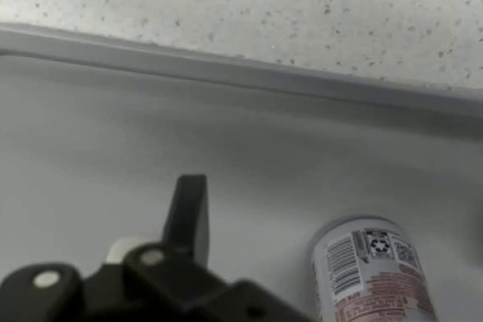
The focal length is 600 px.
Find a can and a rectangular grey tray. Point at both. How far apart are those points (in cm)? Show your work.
Can: at (371, 284), depth ~ 27.6 cm
Rectangular grey tray: at (49, 124), depth ~ 28.5 cm
Offset across the image ~ 17.0 cm
Depth offset = 28.5 - 27.6 = 0.9 cm
Distance = sqrt(offset across the image**2 + depth offset**2) = sqrt(17.0**2 + 0.9**2) = 17.0 cm
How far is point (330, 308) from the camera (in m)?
0.282
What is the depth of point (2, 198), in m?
0.307
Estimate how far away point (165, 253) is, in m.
0.114
